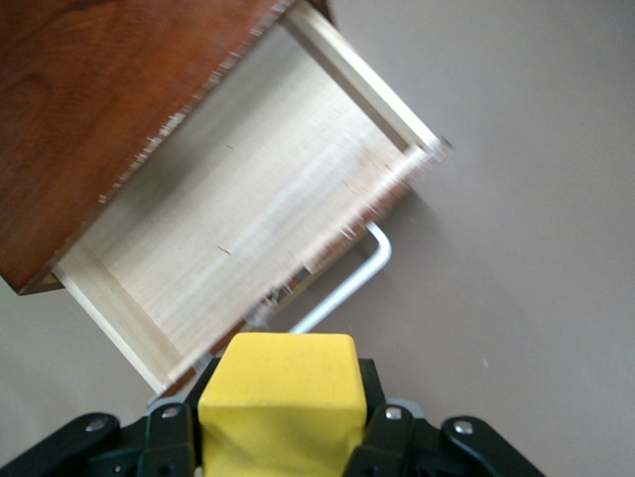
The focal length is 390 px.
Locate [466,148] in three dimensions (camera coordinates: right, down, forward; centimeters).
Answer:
(17.3, -10.8, 45.1)

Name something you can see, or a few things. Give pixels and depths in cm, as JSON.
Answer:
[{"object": "yellow block", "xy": [282, 402], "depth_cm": 10.6}]

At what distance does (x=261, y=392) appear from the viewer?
110 millimetres

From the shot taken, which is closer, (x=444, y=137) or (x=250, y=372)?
(x=250, y=372)

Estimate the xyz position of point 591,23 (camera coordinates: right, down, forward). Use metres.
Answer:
(0.304, -0.242, 0.427)

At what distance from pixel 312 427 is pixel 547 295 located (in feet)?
1.392

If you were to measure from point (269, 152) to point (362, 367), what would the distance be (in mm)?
264

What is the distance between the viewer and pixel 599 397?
0.431m

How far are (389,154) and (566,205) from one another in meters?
0.236

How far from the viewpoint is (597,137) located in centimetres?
42.7

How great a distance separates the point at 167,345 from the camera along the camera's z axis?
382 mm

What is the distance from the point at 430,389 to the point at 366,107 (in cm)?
33.4

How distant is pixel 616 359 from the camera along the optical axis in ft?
1.403

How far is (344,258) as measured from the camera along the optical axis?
47.8 cm

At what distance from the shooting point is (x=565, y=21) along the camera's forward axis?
43.1 centimetres

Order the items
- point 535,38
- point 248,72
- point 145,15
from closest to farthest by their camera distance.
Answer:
point 145,15 < point 248,72 < point 535,38

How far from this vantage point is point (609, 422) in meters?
0.430

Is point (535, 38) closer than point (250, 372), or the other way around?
point (250, 372)
